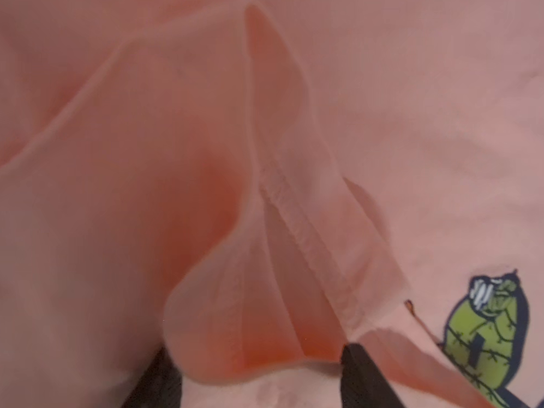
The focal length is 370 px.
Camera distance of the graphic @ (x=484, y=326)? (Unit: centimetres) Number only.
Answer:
14.8
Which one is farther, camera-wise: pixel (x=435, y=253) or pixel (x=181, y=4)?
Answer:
pixel (x=435, y=253)
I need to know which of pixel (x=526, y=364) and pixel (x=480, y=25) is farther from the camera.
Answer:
pixel (x=526, y=364)
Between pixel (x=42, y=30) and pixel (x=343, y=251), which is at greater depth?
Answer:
pixel (x=343, y=251)
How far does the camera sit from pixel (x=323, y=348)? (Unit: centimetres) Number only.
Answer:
11.5
